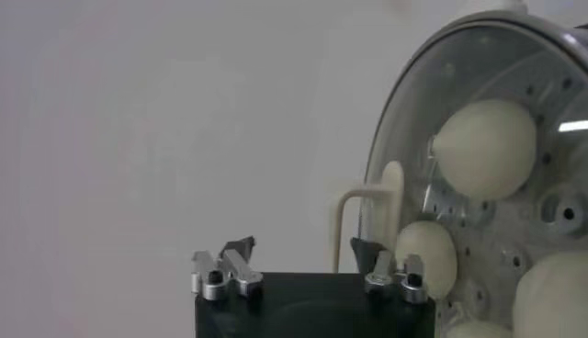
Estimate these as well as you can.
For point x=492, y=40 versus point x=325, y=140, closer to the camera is point x=492, y=40.
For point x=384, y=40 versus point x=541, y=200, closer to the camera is point x=541, y=200.
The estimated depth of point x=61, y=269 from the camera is 47 cm.
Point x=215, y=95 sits 46 cm from the camera.
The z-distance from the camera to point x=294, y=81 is 47 cm.
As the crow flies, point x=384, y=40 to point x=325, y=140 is 18 cm.
